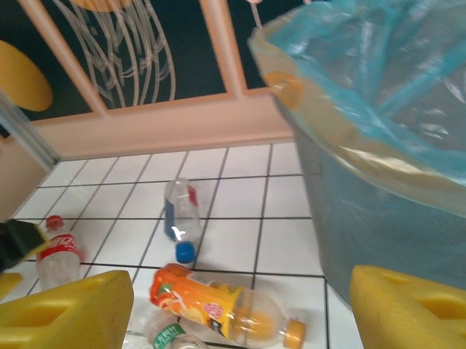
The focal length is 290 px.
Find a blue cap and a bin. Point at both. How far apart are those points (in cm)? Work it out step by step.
Blue cap: at (186, 253), depth ~ 43.6 cm
Bin: at (378, 145), depth ~ 14.5 cm
Difference in the image plane ~ 19.6 cm
Depth difference = 43.6 - 14.5 = 29.1 cm
Distance = sqrt(difference in the image plane**2 + depth difference**2) = sqrt(19.6**2 + 29.1**2) = 35.1 cm
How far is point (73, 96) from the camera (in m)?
0.68
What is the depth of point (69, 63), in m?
0.62
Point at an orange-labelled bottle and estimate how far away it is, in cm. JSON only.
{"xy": [218, 309], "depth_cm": 33.7}
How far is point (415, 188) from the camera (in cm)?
13.7
